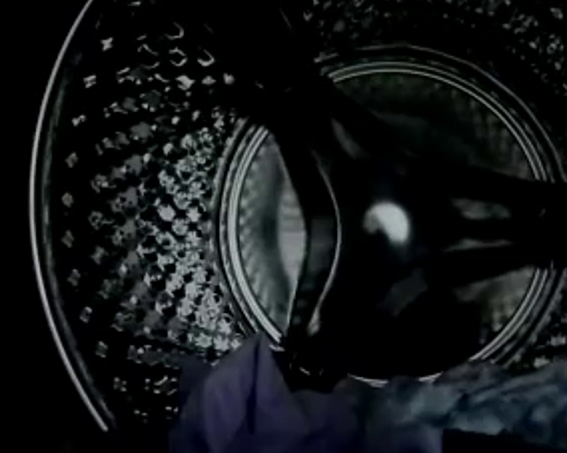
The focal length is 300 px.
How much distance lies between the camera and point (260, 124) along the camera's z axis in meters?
0.48

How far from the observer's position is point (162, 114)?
13.66 inches

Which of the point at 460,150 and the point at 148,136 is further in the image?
the point at 460,150

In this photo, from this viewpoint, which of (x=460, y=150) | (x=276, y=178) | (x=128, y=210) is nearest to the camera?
(x=128, y=210)

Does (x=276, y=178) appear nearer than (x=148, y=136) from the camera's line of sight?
No

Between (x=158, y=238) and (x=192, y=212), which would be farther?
(x=192, y=212)

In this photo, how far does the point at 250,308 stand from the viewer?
472 millimetres

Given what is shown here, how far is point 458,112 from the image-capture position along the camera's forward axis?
1.307ft

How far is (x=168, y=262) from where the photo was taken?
15.01 inches

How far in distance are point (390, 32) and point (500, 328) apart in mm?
446

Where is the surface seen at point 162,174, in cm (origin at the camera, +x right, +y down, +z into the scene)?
(-15.0, -6.8, 37.0)

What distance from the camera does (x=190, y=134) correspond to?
396 mm

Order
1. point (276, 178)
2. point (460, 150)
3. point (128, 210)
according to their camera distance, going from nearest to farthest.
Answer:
point (128, 210), point (460, 150), point (276, 178)

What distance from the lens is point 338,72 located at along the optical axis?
0.45m

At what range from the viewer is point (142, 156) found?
0.34 m

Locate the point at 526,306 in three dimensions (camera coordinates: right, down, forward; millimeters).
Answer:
(350, 101, 352)

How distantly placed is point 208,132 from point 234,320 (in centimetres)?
28.2

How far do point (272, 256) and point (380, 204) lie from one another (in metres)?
0.18

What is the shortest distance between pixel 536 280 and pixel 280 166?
0.42 metres

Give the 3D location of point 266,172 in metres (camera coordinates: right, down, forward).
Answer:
(-0.027, -0.087, 0.489)

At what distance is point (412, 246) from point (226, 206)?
287mm

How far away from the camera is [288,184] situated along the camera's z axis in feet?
1.59

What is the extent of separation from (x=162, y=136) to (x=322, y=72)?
25.3 cm
